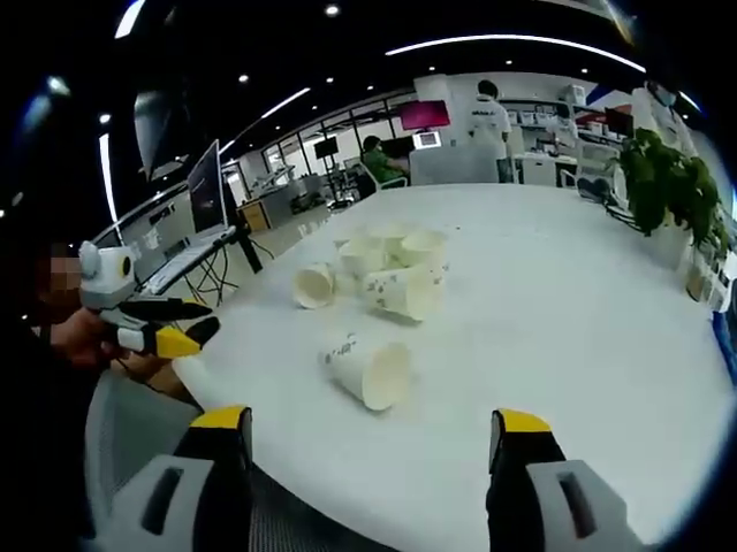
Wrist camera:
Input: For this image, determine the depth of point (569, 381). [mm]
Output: I'd say 182 millimetres.
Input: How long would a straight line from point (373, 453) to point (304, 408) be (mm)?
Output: Roughly 100 millimetres in a straight line.
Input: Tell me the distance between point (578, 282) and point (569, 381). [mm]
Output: 207 millimetres or so.
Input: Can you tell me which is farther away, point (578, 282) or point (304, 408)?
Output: Point (578, 282) sits farther back.
